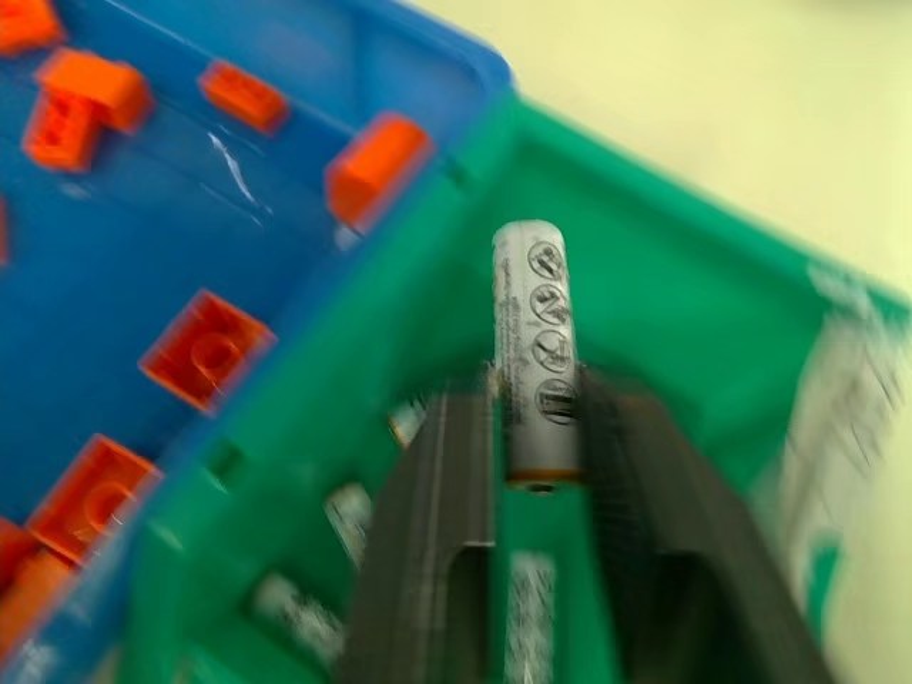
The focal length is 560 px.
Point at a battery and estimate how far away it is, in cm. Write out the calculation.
Position in the image: (533, 314)
Endpoints: (495, 358), (574, 355)
Size in the image = √((574 - 495)² + (358 - 355)²) = 79 px
Actual size ≈ 1.4 cm
Depth = focal length × actual size / size in the image = 560 × 1.4 / 79 = 9.9 cm
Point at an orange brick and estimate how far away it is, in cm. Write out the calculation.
Position in the image: (235, 91)
Endpoints: (204, 74), (283, 119)
Size in the image = √((283 - 204)² + (119 - 74)²) = 91 px
Actual size ≈ 3.6 cm
Depth = focal length × actual size / size in the image = 560 × 3.6 / 91 = 22.2 cm
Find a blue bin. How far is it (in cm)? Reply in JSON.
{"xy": [191, 205], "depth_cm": 21.8}
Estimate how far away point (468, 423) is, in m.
0.075
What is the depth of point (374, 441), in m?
0.179
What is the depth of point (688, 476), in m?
0.065
